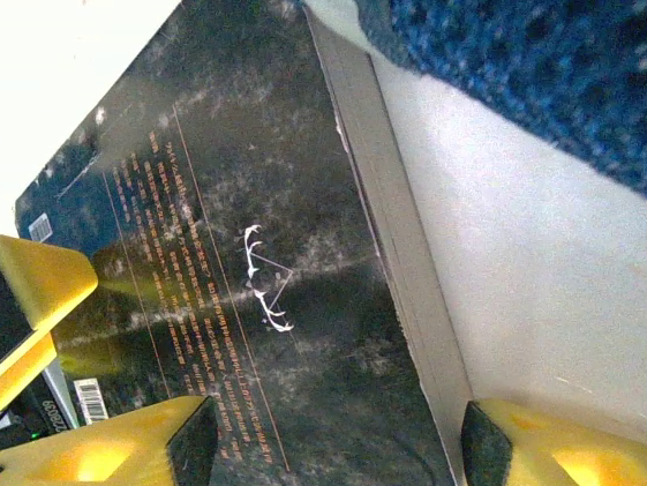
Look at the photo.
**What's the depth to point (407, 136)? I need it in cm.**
I'd estimate 9.6 centimeters.

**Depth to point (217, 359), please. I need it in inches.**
Roughly 5.1 inches from the viewpoint.

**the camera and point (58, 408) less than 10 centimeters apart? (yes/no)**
no

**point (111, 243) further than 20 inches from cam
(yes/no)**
no

